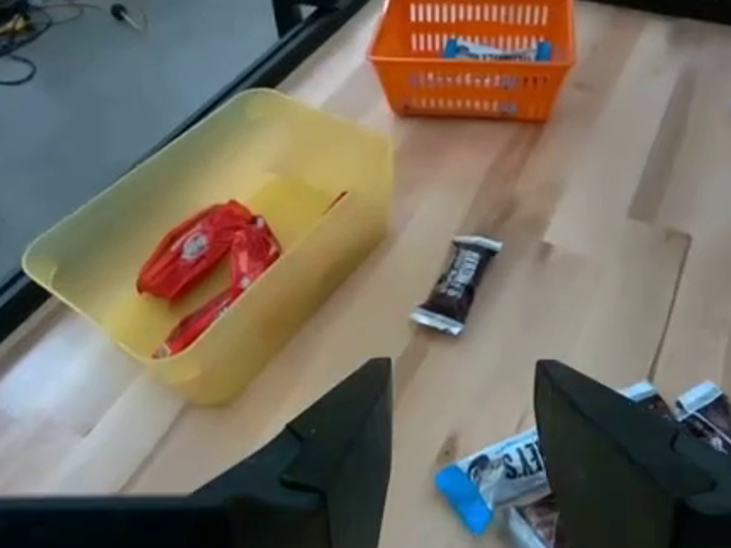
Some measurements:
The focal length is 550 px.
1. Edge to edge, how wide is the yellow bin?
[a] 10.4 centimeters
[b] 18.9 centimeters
b
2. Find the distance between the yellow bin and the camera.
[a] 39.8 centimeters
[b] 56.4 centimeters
a
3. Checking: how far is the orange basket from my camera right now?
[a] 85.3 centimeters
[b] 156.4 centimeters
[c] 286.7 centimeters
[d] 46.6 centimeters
d
